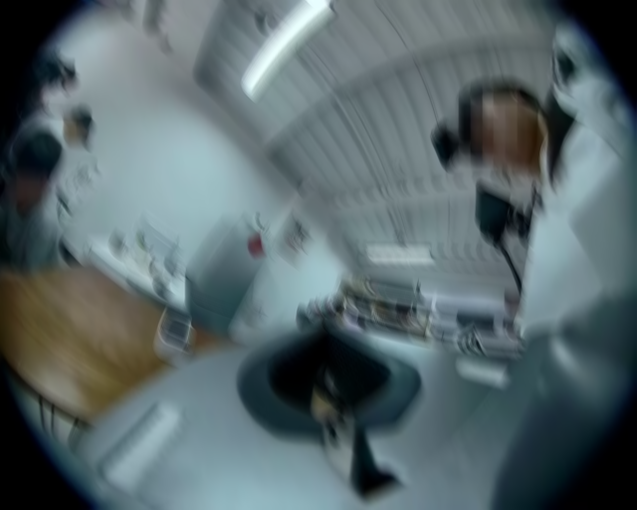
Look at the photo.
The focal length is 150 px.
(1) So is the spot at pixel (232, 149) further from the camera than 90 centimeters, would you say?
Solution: yes
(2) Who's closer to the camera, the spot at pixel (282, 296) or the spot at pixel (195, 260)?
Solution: the spot at pixel (195, 260)
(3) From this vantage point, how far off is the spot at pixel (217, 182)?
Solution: ~158 centimeters
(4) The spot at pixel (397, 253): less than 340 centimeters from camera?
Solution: yes
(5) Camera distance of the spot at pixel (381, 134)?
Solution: ~140 centimeters
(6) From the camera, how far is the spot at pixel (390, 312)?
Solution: ~296 centimeters
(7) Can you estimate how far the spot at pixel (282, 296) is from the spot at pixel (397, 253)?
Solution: ~204 centimeters
